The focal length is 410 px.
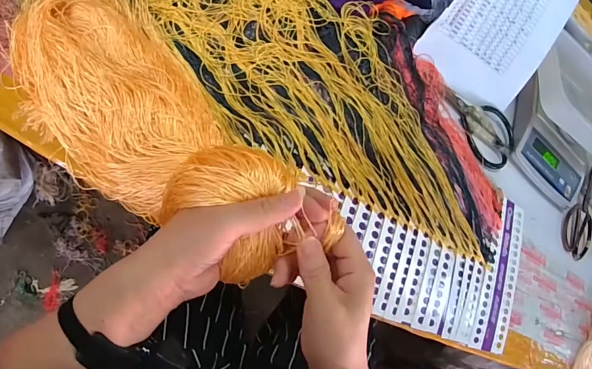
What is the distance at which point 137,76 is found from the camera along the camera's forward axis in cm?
43.4

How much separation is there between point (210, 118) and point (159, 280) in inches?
10.04

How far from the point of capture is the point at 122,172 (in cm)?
40.4

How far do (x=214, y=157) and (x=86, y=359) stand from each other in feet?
0.642

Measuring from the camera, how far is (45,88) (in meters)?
0.393

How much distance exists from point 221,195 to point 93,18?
315mm

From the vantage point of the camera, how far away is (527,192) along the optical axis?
0.648 m

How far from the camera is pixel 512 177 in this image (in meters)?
0.643

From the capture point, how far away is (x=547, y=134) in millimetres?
645

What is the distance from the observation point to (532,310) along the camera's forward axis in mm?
597

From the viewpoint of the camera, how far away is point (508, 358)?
1.836ft

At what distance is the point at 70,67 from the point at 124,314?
29.4cm

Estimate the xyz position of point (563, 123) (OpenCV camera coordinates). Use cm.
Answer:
(52.0, -9.9, 64.7)

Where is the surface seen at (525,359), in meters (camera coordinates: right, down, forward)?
(0.397, 0.295, 0.555)

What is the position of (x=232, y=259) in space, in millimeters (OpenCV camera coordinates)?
(-47, 57, 302)

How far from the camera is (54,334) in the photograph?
0.266m
